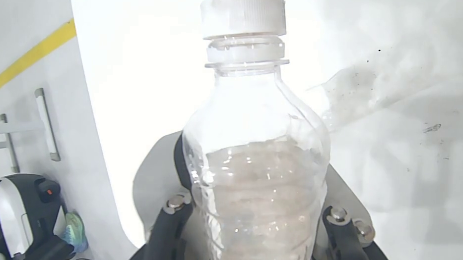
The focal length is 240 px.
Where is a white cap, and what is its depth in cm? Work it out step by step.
Pixel: (242, 11)
Opposite edges: (201, 16), (284, 12)
Size in pixels = √((284 − 201)² + (16 − 12)²) = 83 px
Physical size ≈ 3.0 cm
Distance = focal length × physical size / size in pixels = 240 × 3.0 / 83 = 8.7 cm
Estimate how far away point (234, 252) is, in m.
0.097
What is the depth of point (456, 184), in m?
0.191
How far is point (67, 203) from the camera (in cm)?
155.9
